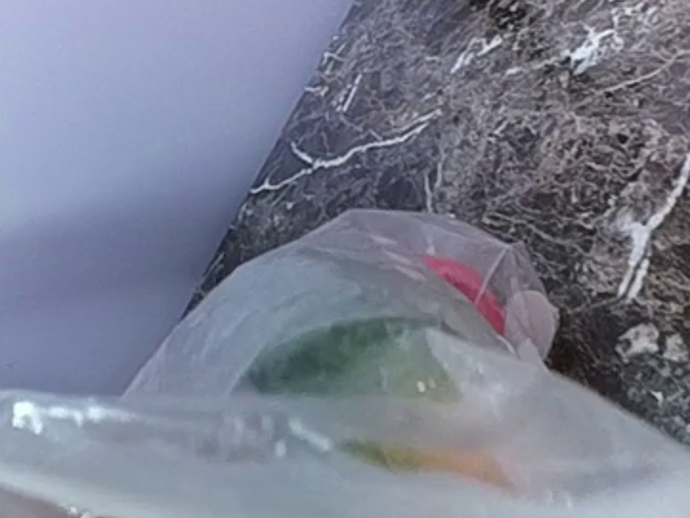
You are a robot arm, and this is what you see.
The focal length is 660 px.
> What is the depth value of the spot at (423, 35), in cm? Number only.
46.8
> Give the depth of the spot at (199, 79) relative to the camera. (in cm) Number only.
65.7
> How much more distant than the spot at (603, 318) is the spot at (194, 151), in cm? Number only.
44.3
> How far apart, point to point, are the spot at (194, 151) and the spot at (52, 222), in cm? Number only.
16.3
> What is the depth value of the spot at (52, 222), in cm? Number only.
61.4
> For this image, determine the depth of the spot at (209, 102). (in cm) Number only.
66.4
